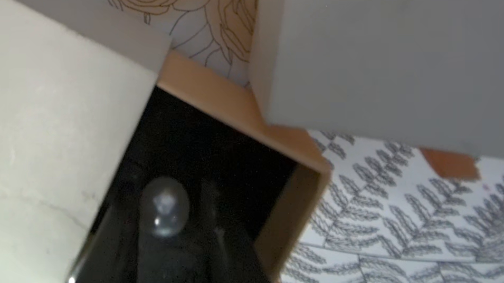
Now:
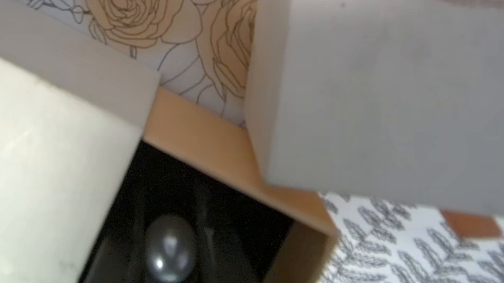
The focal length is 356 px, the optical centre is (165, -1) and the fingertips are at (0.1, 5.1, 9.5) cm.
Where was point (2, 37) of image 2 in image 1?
out of view
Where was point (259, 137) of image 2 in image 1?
[261, 86]
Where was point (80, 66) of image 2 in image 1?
[101, 24]
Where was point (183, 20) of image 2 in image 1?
out of view
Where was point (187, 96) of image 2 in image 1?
[196, 59]
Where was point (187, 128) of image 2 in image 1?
[196, 82]
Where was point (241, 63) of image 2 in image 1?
[246, 29]
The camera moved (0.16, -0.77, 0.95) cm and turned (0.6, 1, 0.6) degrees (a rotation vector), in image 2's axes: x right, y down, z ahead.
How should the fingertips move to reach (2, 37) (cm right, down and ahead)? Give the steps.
In image 1: out of view, so can't triangulate
Depth by eye: about 8.4 cm
Right of the camera = (x - centre x) * depth / focal length = (2 - 165) * 8.4 / 356 = -3.8 cm
Down from the camera = (y - centre y) * depth / focal length = (37 - (-1)) * 8.4 / 356 = 0.9 cm
From the fingertips = (right, down, depth) - fingertips = (-3.8, 0.9, 8.4) - (0.1, 5.1, 9.5) = (-3.9, -4.2, -1.1) cm
Between the fingers? no
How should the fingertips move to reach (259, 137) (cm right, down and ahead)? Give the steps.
In image 1: (261, 86)
Lens distortion: small
Corrected for the turn = (261, 86) rotated by (-0.6, -1, -0.6) degrees = (256, 89)
Shift in y = 89 - 137 = -48 px
Pixels from centre = 89 - (-1) = 90 px
Depth = (focal length * move down - pixels from centre * move ahead) / shift = (356 * (-0.77) - 90 * 0.95) / (-48) = (-274.12 - 85.5) / (-48) = -359.62 / (-48) = 7.5 cm
Right of the camera: about 2.0 cm
Down from the camera: about 2.7 cm
From the fingertips = (right, down, depth) - fingertips = (2.0, 2.7, 7.5) - (0.1, 5.1, 9.5) = (1.9, -2.4, -2.0) cm
Between the fingers? no
